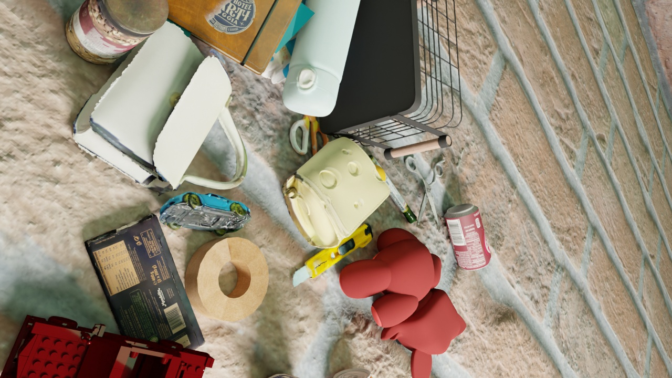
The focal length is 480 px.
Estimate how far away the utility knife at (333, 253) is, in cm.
68.4
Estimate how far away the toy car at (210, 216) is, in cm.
52.6
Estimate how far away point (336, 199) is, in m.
0.60
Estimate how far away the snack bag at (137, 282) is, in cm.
48.8
